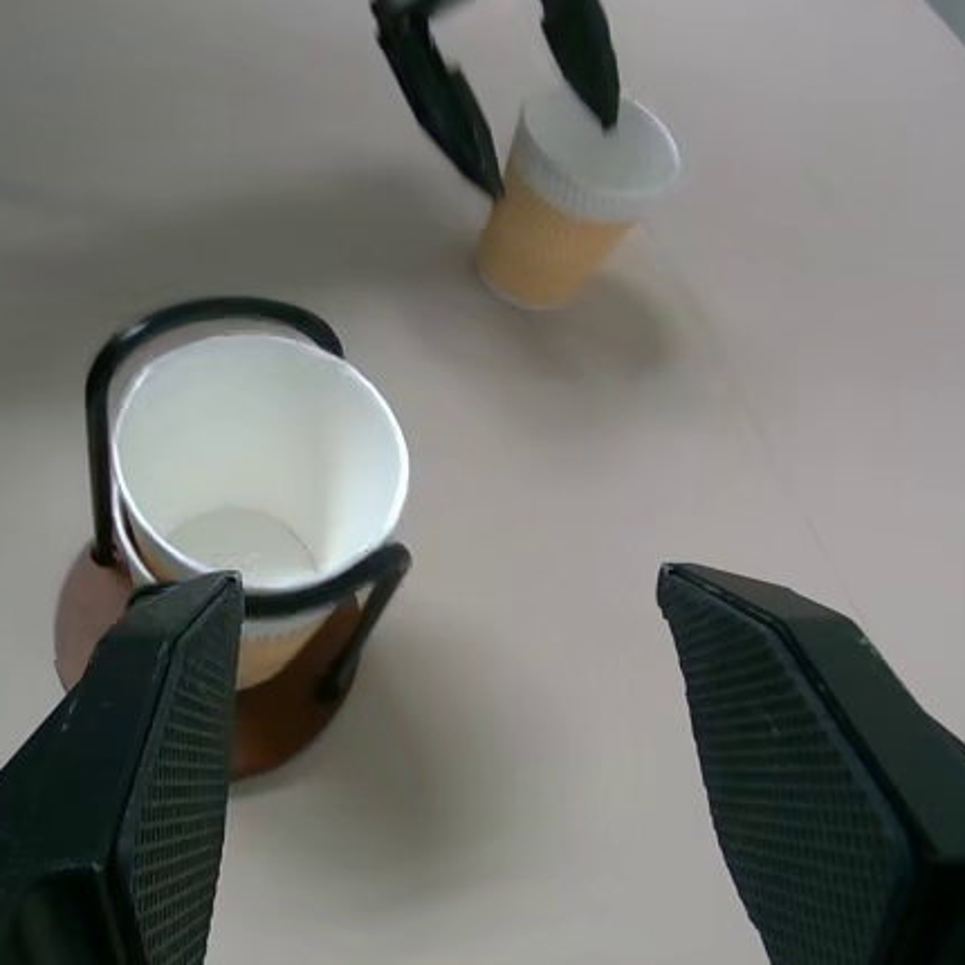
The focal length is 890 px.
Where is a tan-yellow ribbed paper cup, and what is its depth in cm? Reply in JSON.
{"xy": [580, 178], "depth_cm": 35.2}
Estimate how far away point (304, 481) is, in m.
0.259
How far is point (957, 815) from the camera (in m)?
0.060
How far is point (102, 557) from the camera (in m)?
0.294
